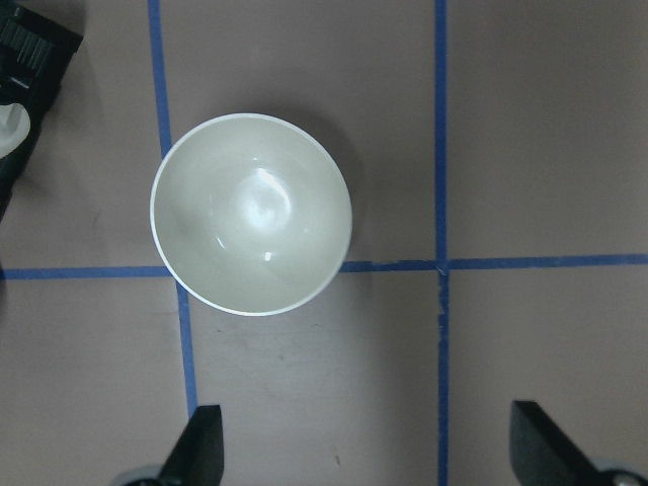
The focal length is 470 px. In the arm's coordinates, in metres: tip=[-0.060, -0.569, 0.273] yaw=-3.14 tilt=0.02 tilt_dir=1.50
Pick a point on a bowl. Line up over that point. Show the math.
Bowl: pixel (250, 201)
Where the gripper would land: (342, 268)
Offset right in the image ≈ -0.082 m
Offset up in the image ≈ 0.063 m
Image right, in the arm's axes = (cos(yaw), sin(yaw)) = (cos(-3.14), sin(-3.14)) = (-1.000, -0.002)
Image up, in the arm's axes = (-sin(yaw), cos(yaw)) = (0.002, -1.000)
Move = offset right × image right + offset up × image up = -0.082 × (-1.000, -0.002) + 0.063 × (0.002, -1.000) = (0.082, -0.063) m
Target = tip + move = (-0.060, -0.569) + (0.082, -0.063) = (0.022, -0.632) m
Length of the move = √(0.082² + (-0.063)²) = 0.103 m
Lined up before moving (within 0.02 m)? 0.103 ≥ 0.02, so no
